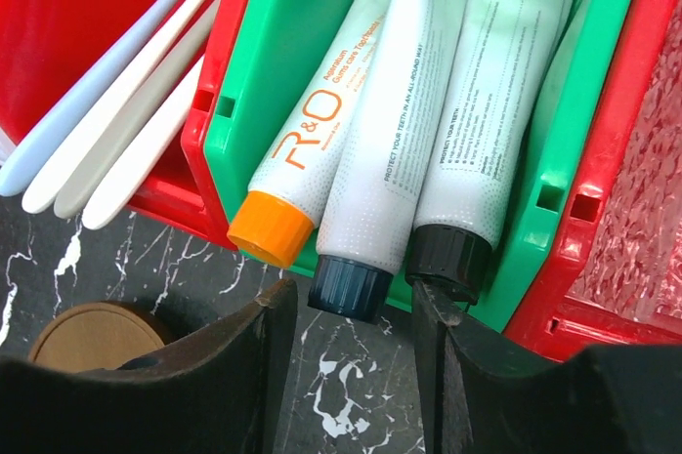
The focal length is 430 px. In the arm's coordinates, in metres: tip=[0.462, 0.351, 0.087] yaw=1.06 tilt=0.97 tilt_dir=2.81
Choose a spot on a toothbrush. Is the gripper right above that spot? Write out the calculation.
Toothbrush: at (127, 175)
Spot straight below the gripper: (351, 288)
Error right in the image ≈ -0.107 m
Error up in the image ≈ 0.049 m
Image right, in the arm's axes = (cos(yaw), sin(yaw)) = (cos(1.06), sin(1.06)) = (0.489, 0.872)
Image up, in the arm's axes = (-sin(yaw), cos(yaw)) = (-0.872, 0.489)
Move = error right · image right + error up · image up = -0.107 · (0.489, 0.872) + 0.049 · (-0.872, 0.489) = (-0.095, -0.069) m
New position = tip + move = (0.462, 0.351) + (-0.095, -0.069) = (0.367, 0.282) m
Distance to move = √((-0.095)² + (-0.069)²) = 0.117 m
Lined up (within 0.02 m)? 0.117 ≥ 0.02, so no
